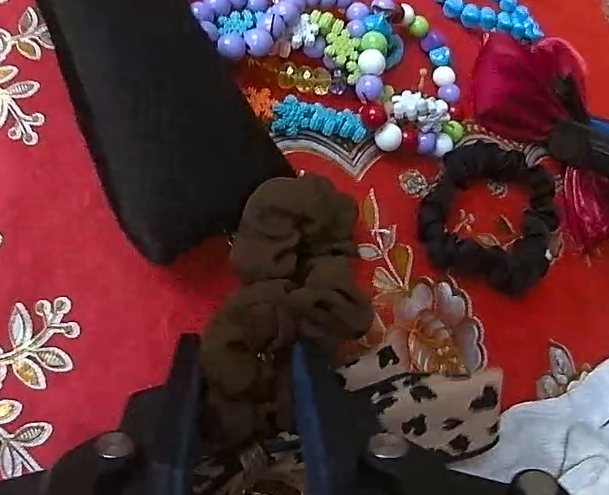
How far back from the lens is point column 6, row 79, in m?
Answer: ~0.133 m
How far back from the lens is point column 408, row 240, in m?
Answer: ~0.174 m
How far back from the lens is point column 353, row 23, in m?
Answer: ~0.172 m
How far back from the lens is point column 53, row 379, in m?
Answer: ~0.118 m
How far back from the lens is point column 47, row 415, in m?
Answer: ~0.115 m
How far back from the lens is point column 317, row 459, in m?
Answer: ~0.080 m
